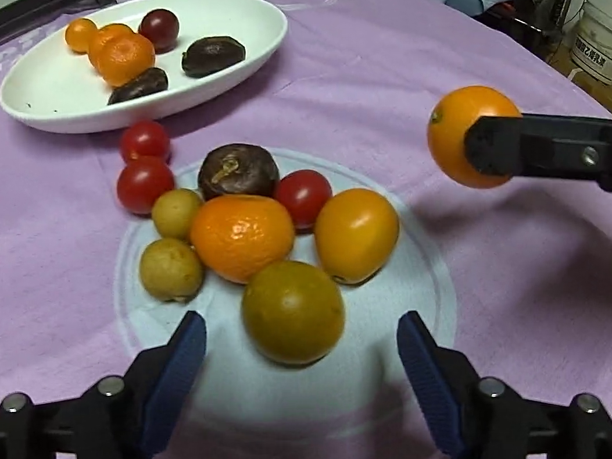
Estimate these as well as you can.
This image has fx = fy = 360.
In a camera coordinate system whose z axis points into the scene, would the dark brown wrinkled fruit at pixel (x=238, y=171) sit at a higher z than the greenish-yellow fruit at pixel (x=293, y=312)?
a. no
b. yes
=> b. yes
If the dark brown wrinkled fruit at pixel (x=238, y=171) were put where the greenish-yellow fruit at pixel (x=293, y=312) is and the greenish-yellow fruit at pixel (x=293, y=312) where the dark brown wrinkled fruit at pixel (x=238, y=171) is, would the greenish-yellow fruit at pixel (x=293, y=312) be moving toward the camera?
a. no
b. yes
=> a. no
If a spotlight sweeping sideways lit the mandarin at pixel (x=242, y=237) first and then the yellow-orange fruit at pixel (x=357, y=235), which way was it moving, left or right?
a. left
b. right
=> b. right
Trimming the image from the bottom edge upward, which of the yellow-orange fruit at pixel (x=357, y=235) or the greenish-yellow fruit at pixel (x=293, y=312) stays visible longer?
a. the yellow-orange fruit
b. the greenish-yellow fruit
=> a. the yellow-orange fruit
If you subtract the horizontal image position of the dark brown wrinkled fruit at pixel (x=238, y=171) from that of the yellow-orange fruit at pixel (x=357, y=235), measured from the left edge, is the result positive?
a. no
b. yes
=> b. yes
